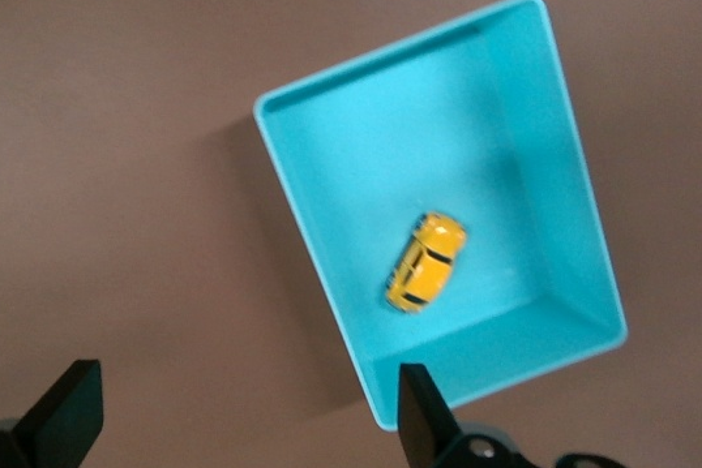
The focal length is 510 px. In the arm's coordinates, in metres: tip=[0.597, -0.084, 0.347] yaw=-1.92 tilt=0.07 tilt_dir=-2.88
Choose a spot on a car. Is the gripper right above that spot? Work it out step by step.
Car: pixel (427, 261)
Spot straight below the gripper: (261, 191)
Offset right in the picture ~ 0.163 m
Offset up in the picture ~ -0.070 m
Picture right, in the arm's axes = (cos(yaw), sin(yaw)) = (cos(-1.92), sin(-1.92)) = (-0.342, -0.940)
Picture up, in the arm's axes = (-sin(yaw), cos(yaw)) = (0.940, -0.342)
Move = offset right * picture right + offset up * picture up = 0.163 * (-0.342, -0.940) + (-0.070) * (0.940, -0.342) = (-0.122, -0.129) m
New position = tip + move = (0.597, -0.084) + (-0.122, -0.129) = (0.475, -0.213) m
Distance to move = sqrt((-0.122)**2 + (-0.129)**2) = 0.178 m
Lined up (within 0.02 m)? 0.178 >= 0.02, so no
